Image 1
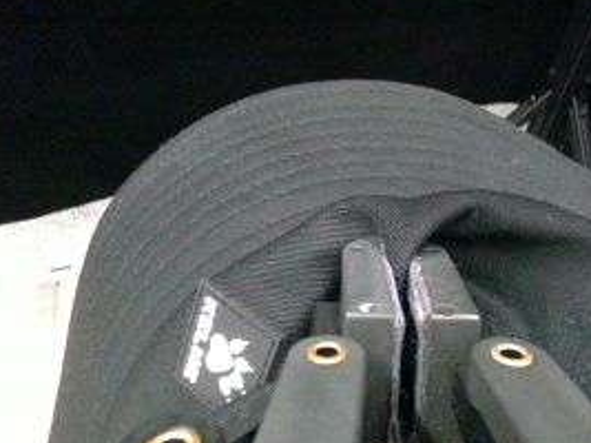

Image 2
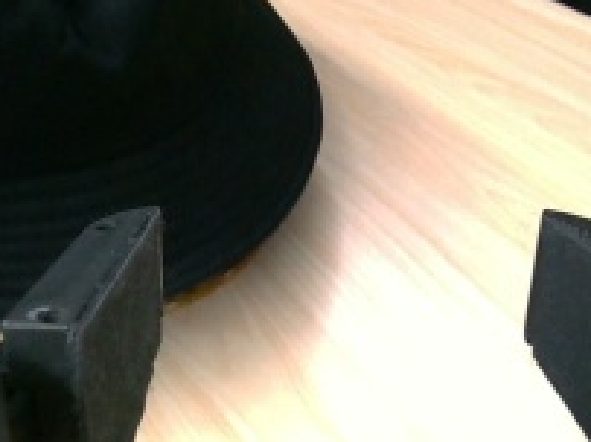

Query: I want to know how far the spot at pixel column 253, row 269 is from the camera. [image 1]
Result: 10.6 centimetres
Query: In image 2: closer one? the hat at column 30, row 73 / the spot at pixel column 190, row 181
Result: the hat at column 30, row 73
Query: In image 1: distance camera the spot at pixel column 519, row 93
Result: 135.3 centimetres
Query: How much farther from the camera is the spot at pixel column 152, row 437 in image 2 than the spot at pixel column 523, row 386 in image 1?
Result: 24.3 centimetres
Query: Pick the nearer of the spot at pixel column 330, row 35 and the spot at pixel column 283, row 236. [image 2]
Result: the spot at pixel column 283, row 236
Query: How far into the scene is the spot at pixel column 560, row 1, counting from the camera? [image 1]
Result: 113.5 centimetres
